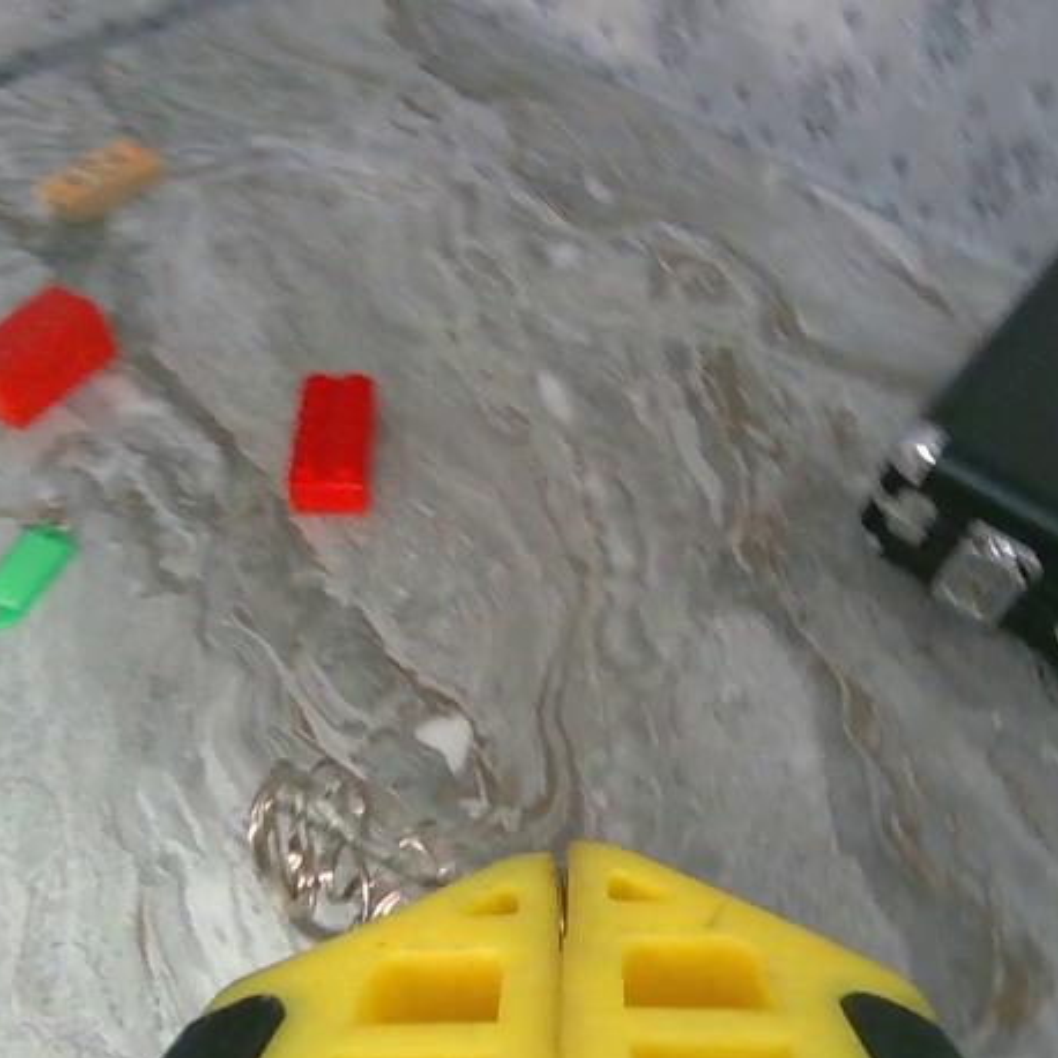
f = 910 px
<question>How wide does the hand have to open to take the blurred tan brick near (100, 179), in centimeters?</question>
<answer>I'd estimate 3.5 centimeters.</answer>
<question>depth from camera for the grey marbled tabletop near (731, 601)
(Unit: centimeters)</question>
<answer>The grey marbled tabletop near (731, 601) sits about 36.2 centimeters away.</answer>
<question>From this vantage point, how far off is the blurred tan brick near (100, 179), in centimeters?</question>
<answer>Looks like 48.7 centimeters.</answer>
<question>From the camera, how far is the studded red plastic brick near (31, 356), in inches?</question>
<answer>The depth is 15.1 inches.</answer>
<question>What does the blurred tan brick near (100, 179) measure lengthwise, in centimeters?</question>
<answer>My estimate is 6.6 centimeters.</answer>
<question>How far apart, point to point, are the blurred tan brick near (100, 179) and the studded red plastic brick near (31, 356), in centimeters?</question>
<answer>I'd say 16.1 centimeters.</answer>
